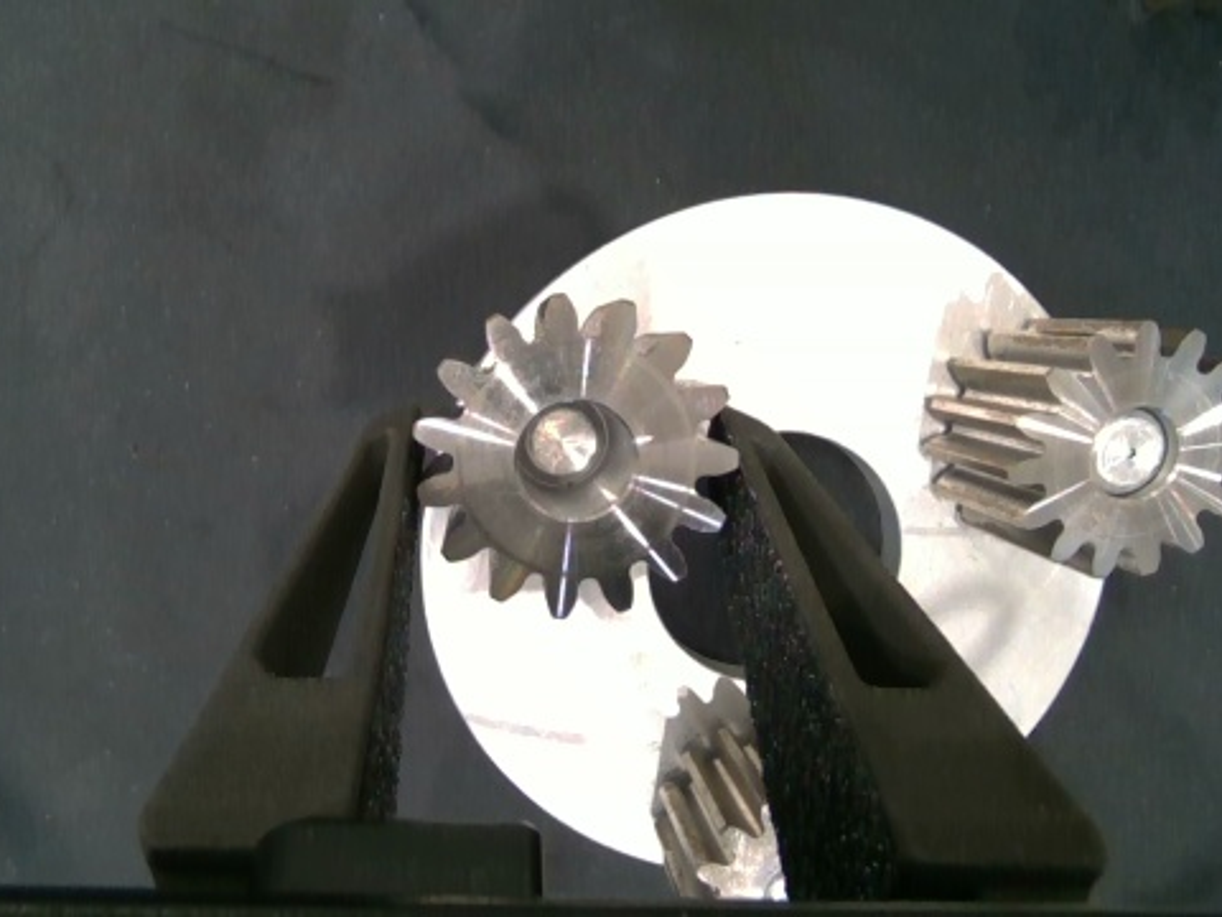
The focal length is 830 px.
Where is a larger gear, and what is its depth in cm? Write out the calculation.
Location: (576, 447)
Edges: (562, 295), (588, 577)
Span in pixels = √((588 - 562)² + (577 - 295)²) = 283 px
Physical span ≈ 3.7 cm
Depth = focal length · physical span / span in pixels = 830 · 3.7 / 283 = 10.9 cm
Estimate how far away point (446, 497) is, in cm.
11.2
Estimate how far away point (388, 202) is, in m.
0.156
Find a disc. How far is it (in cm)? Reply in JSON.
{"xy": [826, 291], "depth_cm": 15.6}
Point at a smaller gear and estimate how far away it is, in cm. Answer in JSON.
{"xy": [711, 816], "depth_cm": 15.3}
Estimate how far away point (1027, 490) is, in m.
0.145
